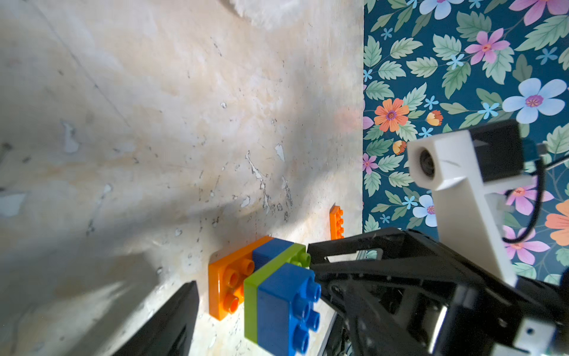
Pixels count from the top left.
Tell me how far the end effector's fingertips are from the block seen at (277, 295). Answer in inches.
0.2
